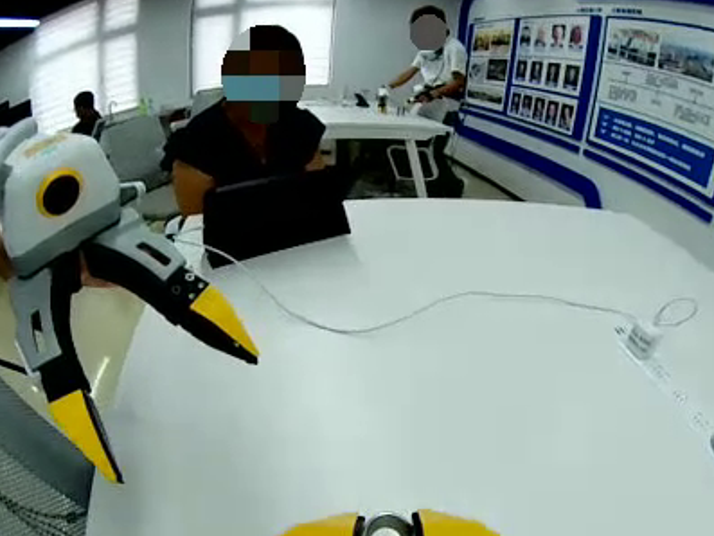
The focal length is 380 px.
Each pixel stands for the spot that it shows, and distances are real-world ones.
Please estimate how far pixel [506, 419] lies from pixel [587, 495]. Reply in plain English. 9.9 cm or so.
Please compute the straight-line distance between pixel [713, 367] and pixel [551, 202]. Reply in plain English. Estimated: 289.0 cm.
Using depth, how far is pixel [542, 173] from pixel [205, 319]? Reply in plain English. The distance is about 334.4 cm.
What depth would a depth sensor at the camera report for pixel [551, 202]? Reply in plain English. It's about 290.0 cm away.
Let me know how far beyond pixel [333, 475] pixel [542, 173] sits along the viewing direction. Reply in plain English. That's about 271.8 cm.
